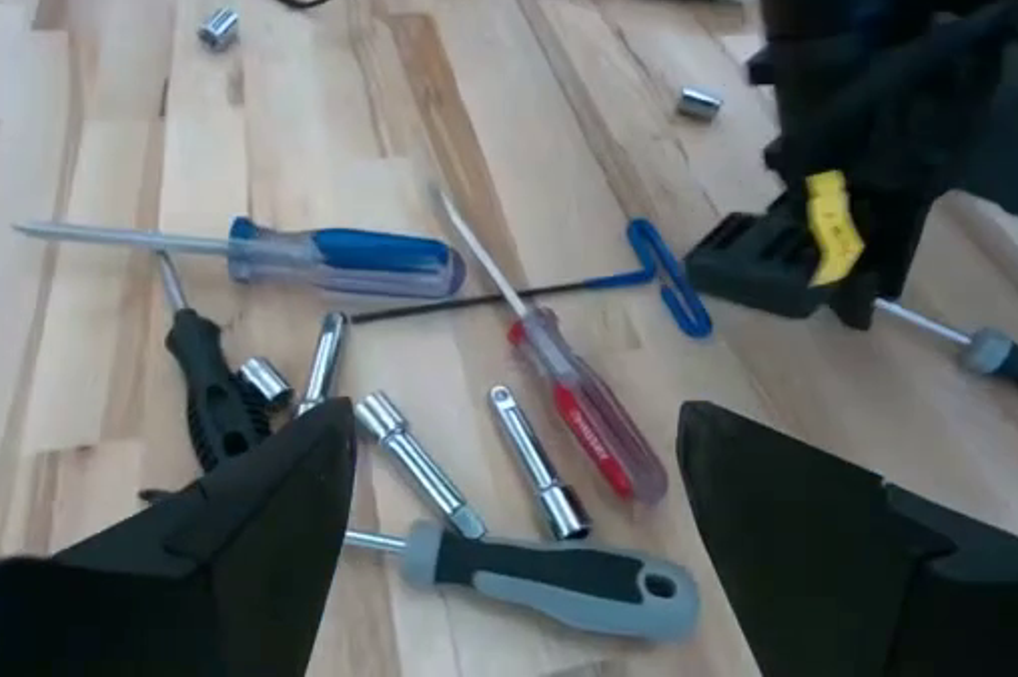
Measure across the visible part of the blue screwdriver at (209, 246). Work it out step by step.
True span ≈ 21.8 cm
Edges: (17, 226), (463, 273)
Span in pixels = √((463 - 17)² + (273 - 226)²) = 448 px
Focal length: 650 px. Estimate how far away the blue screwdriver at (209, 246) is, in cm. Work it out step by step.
Depth = focal length × true span / span in pixels = 650 × 21.8 / 448 = 31.6 cm
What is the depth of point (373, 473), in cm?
25.9
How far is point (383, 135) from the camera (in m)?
0.388
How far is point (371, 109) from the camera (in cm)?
40.2
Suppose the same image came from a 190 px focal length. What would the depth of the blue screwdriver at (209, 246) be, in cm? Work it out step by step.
Depth = focal length × true span / span in pixels = 190 × 21.8 / 448 = 9.2 cm
